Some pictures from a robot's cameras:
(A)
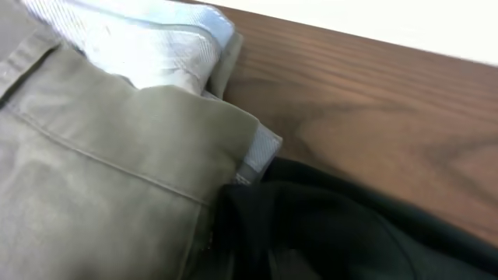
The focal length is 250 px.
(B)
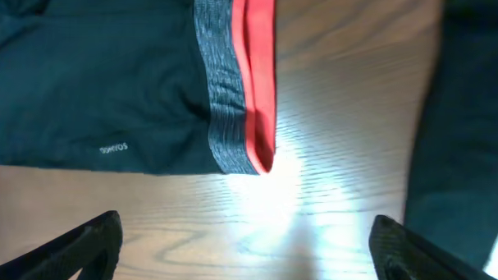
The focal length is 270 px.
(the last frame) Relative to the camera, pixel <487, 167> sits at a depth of 232 mm.
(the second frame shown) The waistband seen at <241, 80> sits 245 mm from the camera.
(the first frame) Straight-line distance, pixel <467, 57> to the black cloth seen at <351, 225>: 195 mm.
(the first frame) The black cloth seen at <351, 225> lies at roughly 148 mm from the camera.
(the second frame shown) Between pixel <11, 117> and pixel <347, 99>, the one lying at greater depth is pixel <11, 117>.
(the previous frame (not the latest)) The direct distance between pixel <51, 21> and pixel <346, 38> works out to 200 mm.
